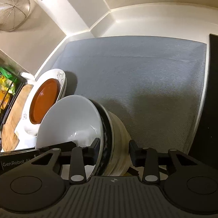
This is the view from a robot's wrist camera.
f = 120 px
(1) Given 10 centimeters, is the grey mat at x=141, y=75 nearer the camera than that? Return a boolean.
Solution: False
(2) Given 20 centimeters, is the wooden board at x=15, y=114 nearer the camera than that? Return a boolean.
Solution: False
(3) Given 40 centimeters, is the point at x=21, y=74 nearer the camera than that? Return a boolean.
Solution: False
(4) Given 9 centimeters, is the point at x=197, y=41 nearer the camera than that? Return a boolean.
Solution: False
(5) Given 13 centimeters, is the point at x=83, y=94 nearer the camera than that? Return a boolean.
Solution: False
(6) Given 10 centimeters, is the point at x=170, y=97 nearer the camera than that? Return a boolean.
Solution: False
